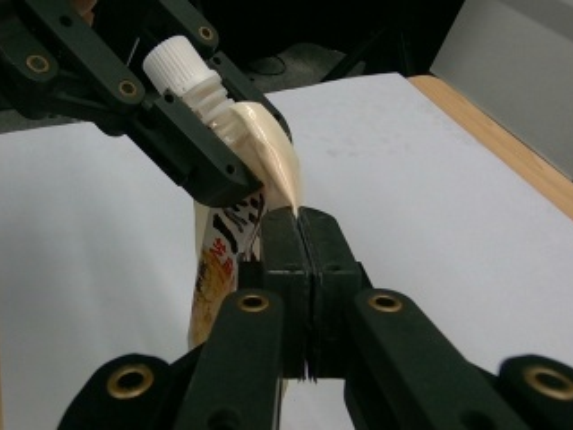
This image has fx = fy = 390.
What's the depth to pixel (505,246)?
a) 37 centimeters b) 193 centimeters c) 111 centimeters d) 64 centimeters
a

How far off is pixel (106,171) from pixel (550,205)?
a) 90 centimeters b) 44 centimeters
b

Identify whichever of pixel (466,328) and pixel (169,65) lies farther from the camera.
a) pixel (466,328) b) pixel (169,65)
a

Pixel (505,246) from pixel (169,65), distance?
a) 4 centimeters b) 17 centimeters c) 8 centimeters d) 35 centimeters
d

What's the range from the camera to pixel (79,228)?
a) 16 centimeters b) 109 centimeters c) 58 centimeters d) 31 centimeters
d

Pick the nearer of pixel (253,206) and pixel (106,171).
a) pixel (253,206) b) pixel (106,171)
a

